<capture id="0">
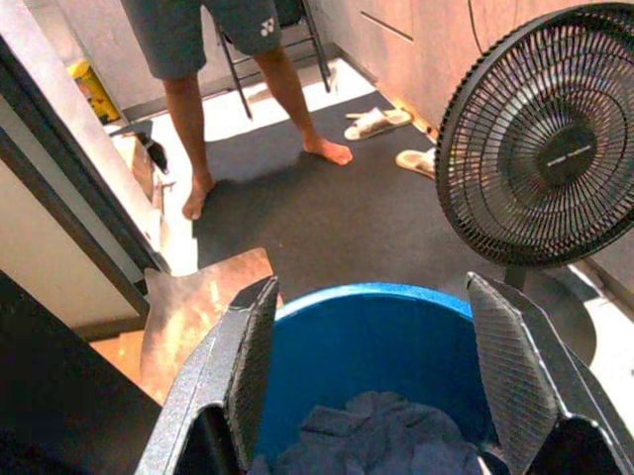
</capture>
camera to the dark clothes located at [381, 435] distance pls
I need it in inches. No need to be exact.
16
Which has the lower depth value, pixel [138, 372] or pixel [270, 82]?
pixel [138, 372]
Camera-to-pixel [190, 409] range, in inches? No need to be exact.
3
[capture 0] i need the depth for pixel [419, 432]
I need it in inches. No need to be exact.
16
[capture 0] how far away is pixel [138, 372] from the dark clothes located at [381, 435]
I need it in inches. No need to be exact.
32
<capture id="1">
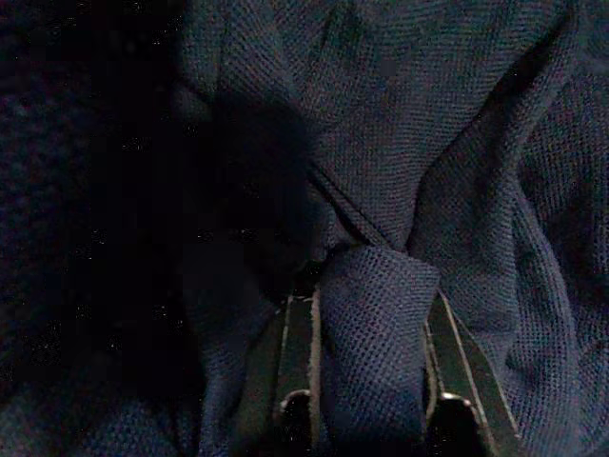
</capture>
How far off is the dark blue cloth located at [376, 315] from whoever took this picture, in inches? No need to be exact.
3
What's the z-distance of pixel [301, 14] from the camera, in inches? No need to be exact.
3
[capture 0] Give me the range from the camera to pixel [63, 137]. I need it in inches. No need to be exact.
35
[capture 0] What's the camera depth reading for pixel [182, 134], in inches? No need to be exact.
53
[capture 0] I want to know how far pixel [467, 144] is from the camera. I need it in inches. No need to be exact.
21
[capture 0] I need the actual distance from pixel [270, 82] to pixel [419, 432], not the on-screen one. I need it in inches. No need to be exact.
47
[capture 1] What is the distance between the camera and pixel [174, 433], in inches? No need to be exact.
3
